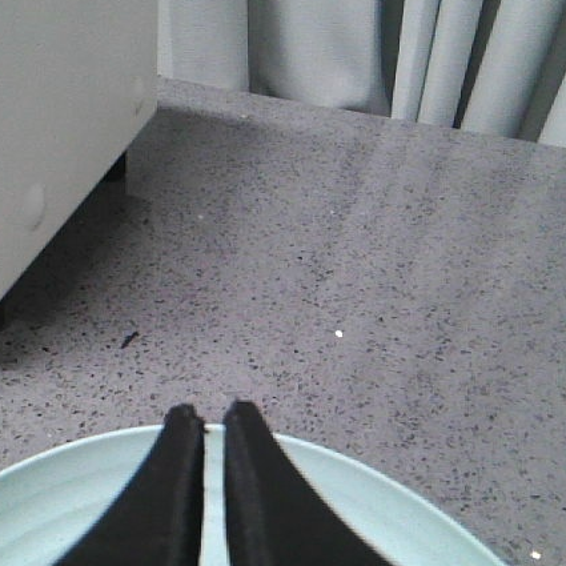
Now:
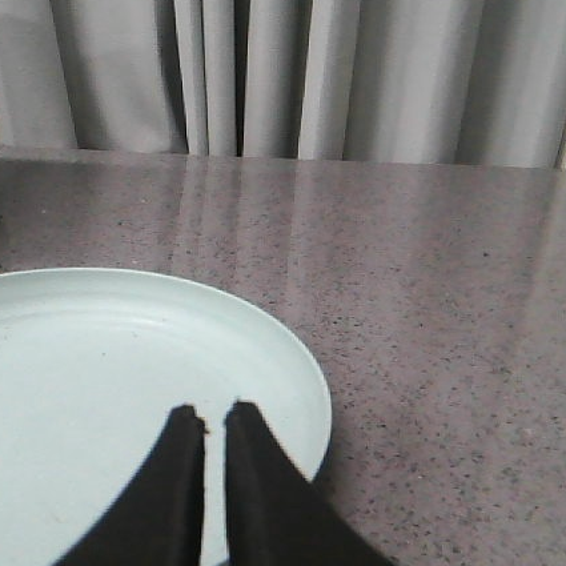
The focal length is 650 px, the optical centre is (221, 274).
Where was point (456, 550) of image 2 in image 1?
out of view
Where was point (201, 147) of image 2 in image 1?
[410, 108]
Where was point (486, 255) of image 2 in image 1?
out of view
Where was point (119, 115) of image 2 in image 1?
[307, 49]
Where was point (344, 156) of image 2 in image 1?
out of view
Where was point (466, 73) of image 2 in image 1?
out of view
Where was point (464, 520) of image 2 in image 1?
out of view
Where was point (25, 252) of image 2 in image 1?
[172, 304]
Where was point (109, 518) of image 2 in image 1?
on the gripper
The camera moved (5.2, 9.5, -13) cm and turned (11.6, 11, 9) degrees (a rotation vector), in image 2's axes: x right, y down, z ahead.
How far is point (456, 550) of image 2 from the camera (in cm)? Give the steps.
Match in image 1: out of view, so can't triangulate
Depth ≈ 21.0 cm
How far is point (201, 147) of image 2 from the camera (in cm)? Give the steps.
Match in image 1: (410, 108)
Lens distortion: small
With the camera's turn undone = (410, 108) rotated by (-11.6, -11, -9) degrees = (260, 230)
Parallax in y = 230 − 147 = 83 px
Pixels from centre = 230 − 274 = -44 px
Depth = (focal length × move down − pixels from centre × move ahead) ÷ parallax = (650 × 9.5 − (-44) × (-13)) ÷ 83 = (6175 − 572) ÷ 83 = 5603 ÷ 83 = 67.5 cm
